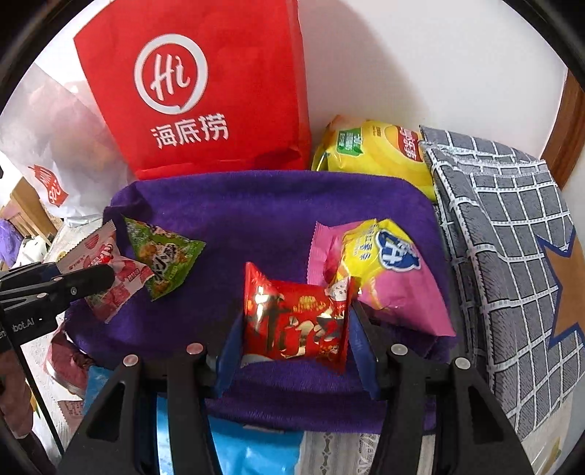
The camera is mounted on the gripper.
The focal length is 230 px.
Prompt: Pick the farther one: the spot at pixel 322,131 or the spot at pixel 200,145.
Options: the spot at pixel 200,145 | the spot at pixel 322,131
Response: the spot at pixel 322,131

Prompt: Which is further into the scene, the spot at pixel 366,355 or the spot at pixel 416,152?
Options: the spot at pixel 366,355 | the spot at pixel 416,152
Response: the spot at pixel 416,152

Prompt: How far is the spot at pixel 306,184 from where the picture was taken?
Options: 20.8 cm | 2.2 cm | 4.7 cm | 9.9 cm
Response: 20.8 cm

